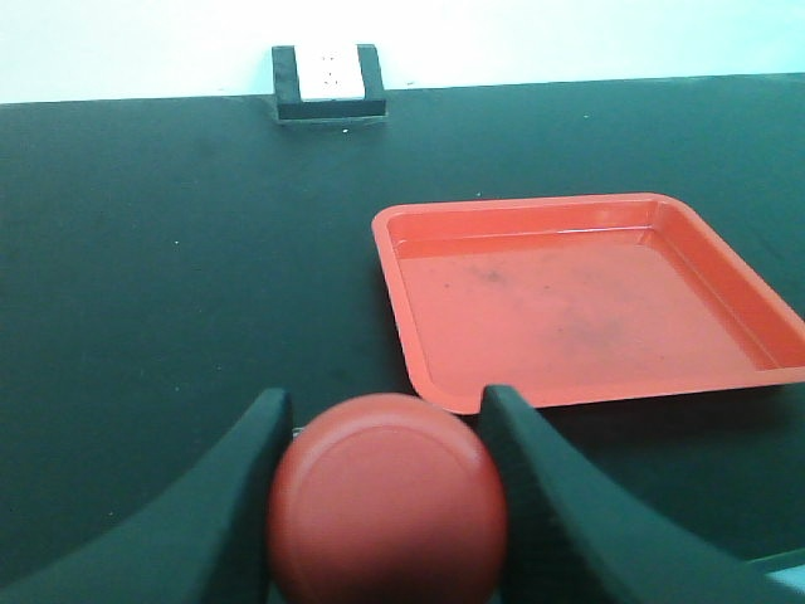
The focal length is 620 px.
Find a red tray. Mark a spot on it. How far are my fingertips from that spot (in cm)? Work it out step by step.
Where the fingertips would meet: at (390, 429), depth ≈ 12.0 cm
Red tray: at (588, 298), depth ≈ 56.4 cm
Ahead = object depth - fingertip depth = 56.4 - 12.0 = 44.4 cm
Right of the fingertips ≈ 18.1 cm
Down from the fingertips ≈ -0.9 cm
Distance = sqrt(ahead^2 + right^2 + down^2) = sqrt(44.4^2 + 18.1^2 + (-0.9)^2) = 48.0 cm
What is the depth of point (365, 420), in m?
0.10
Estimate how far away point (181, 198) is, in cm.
67.4
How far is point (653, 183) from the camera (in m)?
0.75
